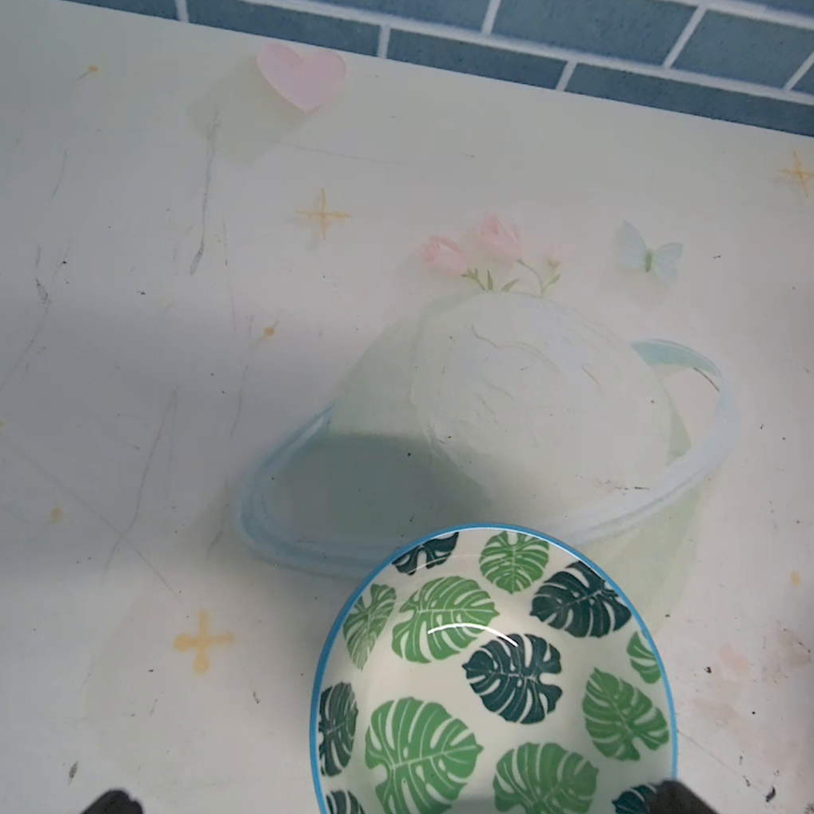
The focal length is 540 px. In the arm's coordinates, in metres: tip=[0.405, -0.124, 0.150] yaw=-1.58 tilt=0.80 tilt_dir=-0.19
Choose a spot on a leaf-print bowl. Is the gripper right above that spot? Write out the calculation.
Leaf-print bowl: pixel (491, 689)
Where the gripper would land: (344, 731)
Gap right in the image ≈ 0.064 m
Gap up in the image ≈ 0.011 m
Image right, in the arm's axes = (cos(yaw), sin(yaw)) = (cos(-1.58), sin(-1.58)) = (-0.009, -1.000)
Image up, in the arm's axes = (-sin(yaw), cos(yaw)) = (1.000, -0.009)
Move = gap right · image right + gap up · image up = 0.064 · (-0.009, -1.000) + 0.011 · (1.000, -0.009) = (0.010, -0.064) m
Goal = tip + move = (0.405, -0.124) + (0.010, -0.064) = (0.415, -0.188) m
Distance to move = √(0.010² + (-0.064)²) = 0.065 m
Lined up (within 0.02 m)? 0.065 ≥ 0.02, so no
